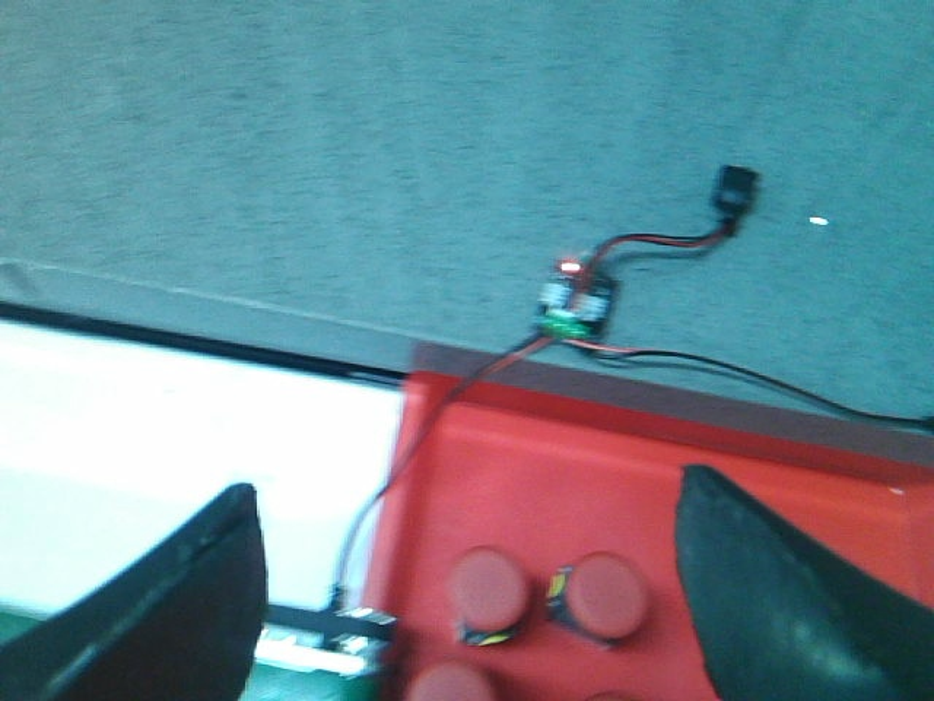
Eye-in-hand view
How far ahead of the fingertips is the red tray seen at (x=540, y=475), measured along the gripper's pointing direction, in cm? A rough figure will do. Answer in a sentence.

Depth-wise, along the approach, the red tray seen at (x=540, y=475) lies in front of the fingers by 28 centimetres.

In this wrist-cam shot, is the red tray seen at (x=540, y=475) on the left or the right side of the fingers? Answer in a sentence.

Compared with the jaws, the red tray seen at (x=540, y=475) is off to the right.

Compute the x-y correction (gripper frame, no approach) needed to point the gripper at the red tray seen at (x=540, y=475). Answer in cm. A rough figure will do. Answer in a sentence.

The in-plane displacement from the gripper axis to the red tray seen at (x=540, y=475) amounts to 4 centimetres to the right and 16 centimetres down.

